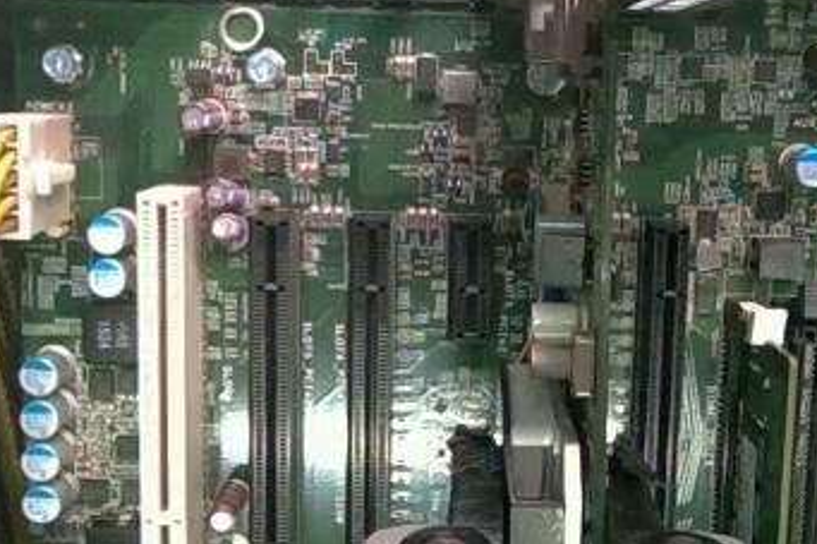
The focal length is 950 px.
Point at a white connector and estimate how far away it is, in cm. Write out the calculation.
Pixel: (41, 135)
Edges: (15, 112), (26, 241)
Apparent size = √((26 − 15)² + (241 − 112)²) = 129 px
Physical size ≈ 2.4 cm
Depth = focal length × physical size / apparent size = 950 × 2.4 / 129 = 17.7 cm
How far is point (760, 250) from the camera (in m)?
0.20
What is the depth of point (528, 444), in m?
0.14
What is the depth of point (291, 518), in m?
0.20
